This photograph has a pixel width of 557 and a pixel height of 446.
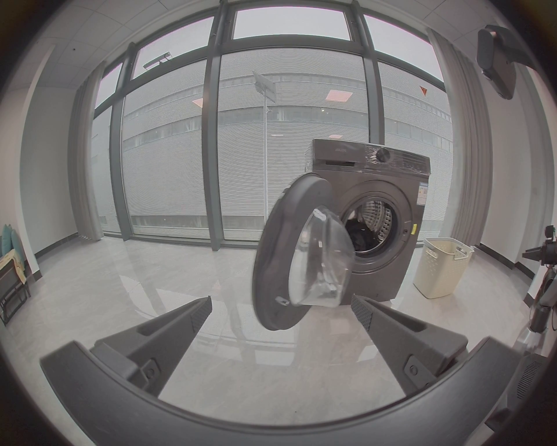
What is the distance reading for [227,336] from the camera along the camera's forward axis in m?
0.58

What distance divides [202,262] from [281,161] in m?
1.12

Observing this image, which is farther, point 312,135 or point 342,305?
point 312,135

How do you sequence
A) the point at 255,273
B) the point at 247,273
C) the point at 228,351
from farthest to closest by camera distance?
the point at 247,273 > the point at 228,351 > the point at 255,273

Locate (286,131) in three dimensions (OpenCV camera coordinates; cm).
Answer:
(6.8, -78.6, 118.1)

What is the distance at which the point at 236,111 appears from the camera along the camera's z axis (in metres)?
1.14

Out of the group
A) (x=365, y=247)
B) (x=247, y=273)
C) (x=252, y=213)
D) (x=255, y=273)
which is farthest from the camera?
(x=252, y=213)

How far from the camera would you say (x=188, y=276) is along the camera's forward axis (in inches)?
39.59

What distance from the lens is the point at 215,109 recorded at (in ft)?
3.61

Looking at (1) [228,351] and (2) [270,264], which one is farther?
(1) [228,351]

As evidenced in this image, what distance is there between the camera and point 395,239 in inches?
24.15

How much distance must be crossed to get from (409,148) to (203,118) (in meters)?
1.86

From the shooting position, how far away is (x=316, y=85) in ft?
3.38

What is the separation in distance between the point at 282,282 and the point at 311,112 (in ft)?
4.55

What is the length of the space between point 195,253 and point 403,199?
164.6 cm

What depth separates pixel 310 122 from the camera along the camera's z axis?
3.758 feet

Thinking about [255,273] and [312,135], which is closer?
[255,273]

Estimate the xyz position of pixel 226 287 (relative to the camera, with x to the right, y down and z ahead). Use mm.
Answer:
(-344, 431, 923)

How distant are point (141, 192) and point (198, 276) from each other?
1.34 m

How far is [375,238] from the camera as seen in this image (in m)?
0.73

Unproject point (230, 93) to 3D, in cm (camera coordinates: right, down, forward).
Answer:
(-44.1, -117.8, 108.5)

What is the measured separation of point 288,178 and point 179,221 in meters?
1.26

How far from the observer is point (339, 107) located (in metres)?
1.08
